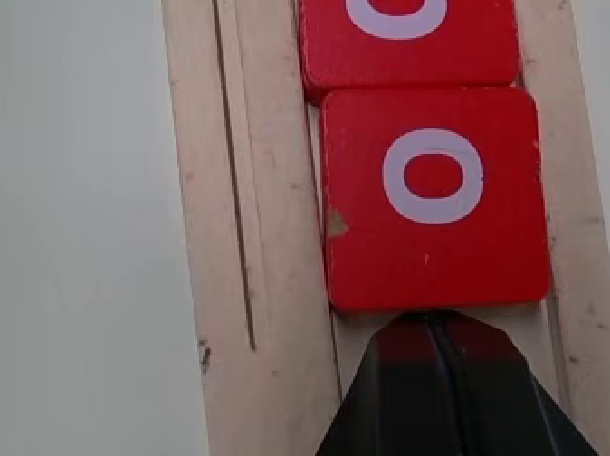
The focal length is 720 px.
how far away is the spot at pixel 333,69 from the camera in this shot
(Unit: metres) Leave out the unit.
Answer: 0.10
From the viewpoint of this shot, is the spot at pixel 326,140 under 0.047 m away? Answer yes or no.
Answer: No
Is the spot at pixel 453,250 less than 0.2 m away from where the picture was taken? Answer yes or no.
Answer: Yes
Tell me the distance from the camera to the spot at pixel 152,326. (Unit: metres) Leave out the unit.
Answer: 0.11
Could you estimate how far the spot at pixel 567,366 is from the camera? (Unit: metres) Leave out the unit.
Answer: 0.10
What's the range from the camera to the spot at pixel 248,444? (Unit: metres) Leave out the unit.
Answer: 0.10
